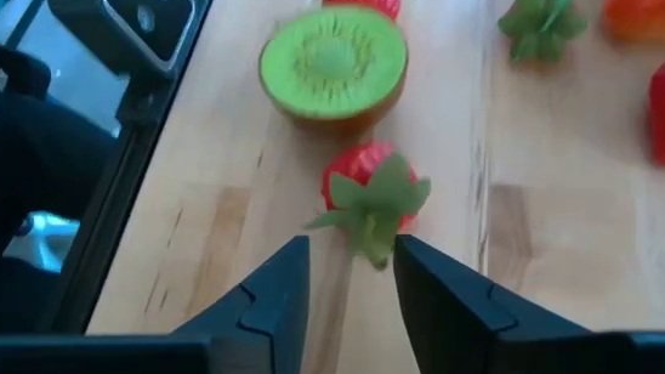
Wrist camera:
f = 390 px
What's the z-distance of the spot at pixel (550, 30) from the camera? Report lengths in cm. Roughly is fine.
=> It's 15cm away.
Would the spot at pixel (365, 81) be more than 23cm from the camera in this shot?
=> No.
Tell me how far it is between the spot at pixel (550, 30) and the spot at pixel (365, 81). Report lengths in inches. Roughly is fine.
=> I get 3in.
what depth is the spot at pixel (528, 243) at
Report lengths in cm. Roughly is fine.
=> The depth is 13cm.
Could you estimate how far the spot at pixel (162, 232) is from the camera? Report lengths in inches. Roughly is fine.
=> The depth is 6in.
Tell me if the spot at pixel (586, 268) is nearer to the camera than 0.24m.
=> Yes.
